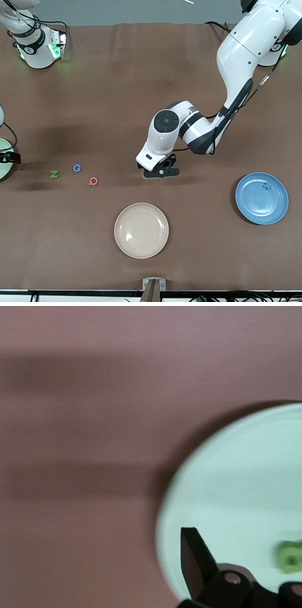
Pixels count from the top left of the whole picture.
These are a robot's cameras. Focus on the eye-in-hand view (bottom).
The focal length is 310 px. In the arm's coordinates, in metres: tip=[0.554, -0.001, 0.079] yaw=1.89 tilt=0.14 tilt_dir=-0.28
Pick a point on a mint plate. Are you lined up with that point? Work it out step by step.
Mint plate: pixel (253, 476)
Going straight down, the gripper lands at: (103, 471)
Gap right in the image ≈ 0.114 m
Gap up in the image ≈ -0.001 m
Image right, in the arm's axes = (cos(yaw), sin(yaw)) = (cos(1.89), sin(1.89)) = (-0.314, 0.949)
Image up, in the arm's axes = (-sin(yaw), cos(yaw)) = (-0.949, -0.314)
Move = gap right × image right + gap up × image up = 0.114 × (-0.314, 0.949) + (-0.001) × (-0.949, -0.314) = (-0.035, 0.108) m
New position = tip + move = (0.554, -0.001) + (-0.035, 0.108) = (0.519, 0.107) m
Length of the move = √((-0.035)² + 0.108²) = 0.114 m
Lined up (within 0.02 m)? 0.114 ≥ 0.02, so no
